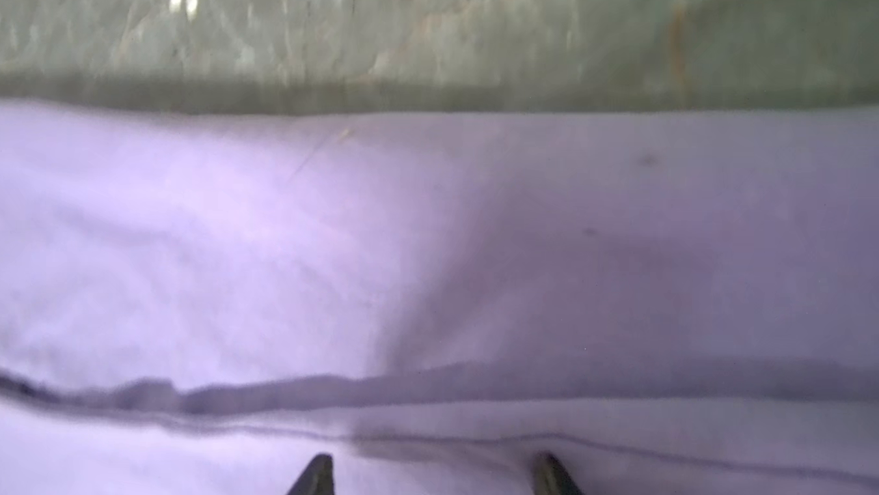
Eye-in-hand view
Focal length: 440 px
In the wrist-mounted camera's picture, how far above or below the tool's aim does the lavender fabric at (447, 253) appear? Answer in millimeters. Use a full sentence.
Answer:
Seen from the wrist camera, the lavender fabric at (447, 253) sits off the gripper axis vertically, at 35 mm up.
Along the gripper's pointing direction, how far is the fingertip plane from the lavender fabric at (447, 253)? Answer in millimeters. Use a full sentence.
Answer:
The forward distance from the fingertips along the gripper's pointing direction to the lavender fabric at (447, 253) is 29 mm.
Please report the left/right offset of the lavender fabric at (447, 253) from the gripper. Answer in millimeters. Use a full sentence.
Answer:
Measured sideways from the fingers, the position of the lavender fabric at (447, 253) is 4 mm to the right.
